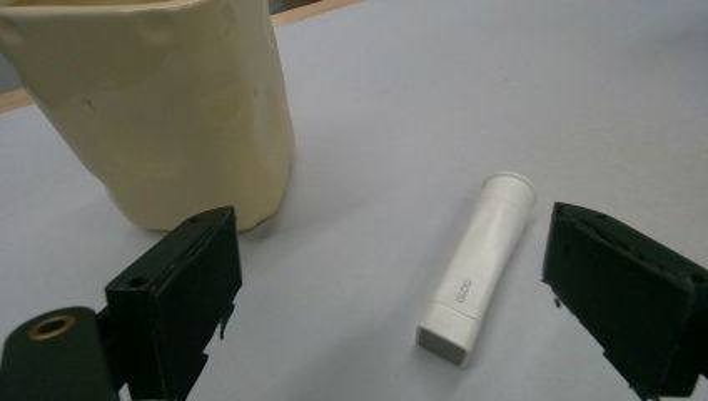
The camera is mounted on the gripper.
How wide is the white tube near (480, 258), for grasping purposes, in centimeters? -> 2 cm
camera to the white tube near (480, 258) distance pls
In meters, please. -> 0.15 m
